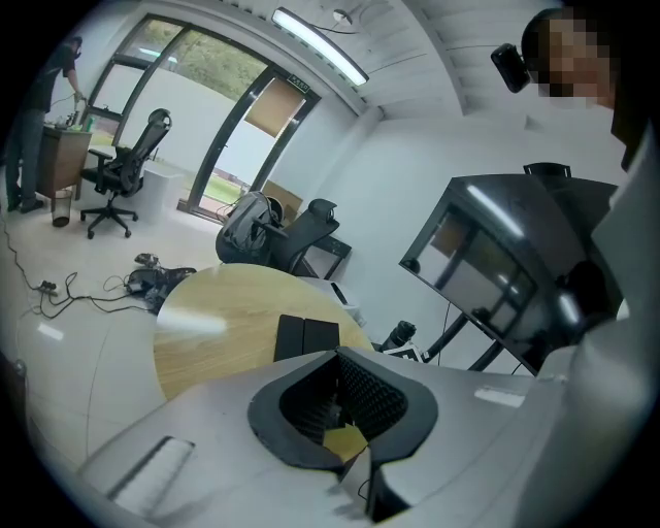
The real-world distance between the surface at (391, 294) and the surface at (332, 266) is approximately 0.661 m.
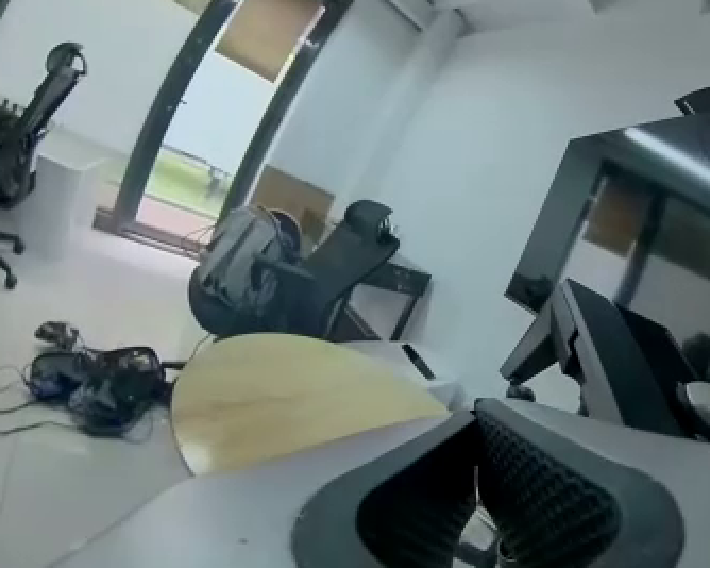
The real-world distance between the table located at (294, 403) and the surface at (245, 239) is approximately 0.742 m.
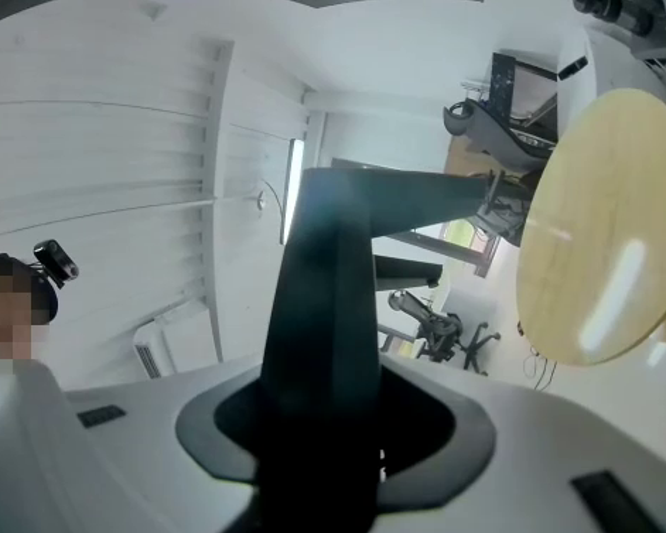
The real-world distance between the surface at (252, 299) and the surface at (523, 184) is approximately 3.023 m.
